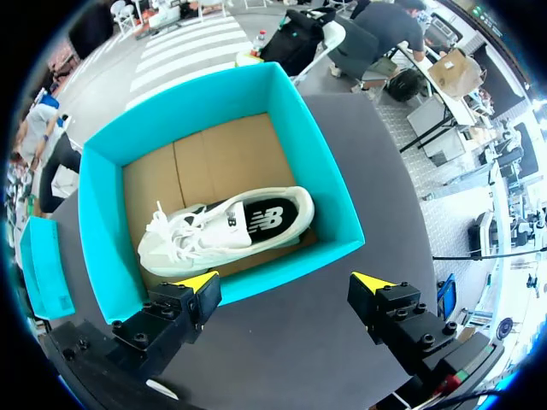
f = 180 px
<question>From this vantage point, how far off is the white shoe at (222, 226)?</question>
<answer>The distance between the lens and the white shoe at (222, 226) is 20 cm.</answer>
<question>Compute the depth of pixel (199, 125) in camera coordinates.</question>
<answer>From where the picture was taken, pixel (199, 125) is about 30 cm away.</answer>
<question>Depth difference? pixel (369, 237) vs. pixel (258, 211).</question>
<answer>Relative to pixel (258, 211), pixel (369, 237) is further back by 8 cm.</answer>
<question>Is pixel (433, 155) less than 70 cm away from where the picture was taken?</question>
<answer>nope</answer>
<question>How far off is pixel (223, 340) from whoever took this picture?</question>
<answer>From the look of it, pixel (223, 340) is 26 cm from the camera.</answer>
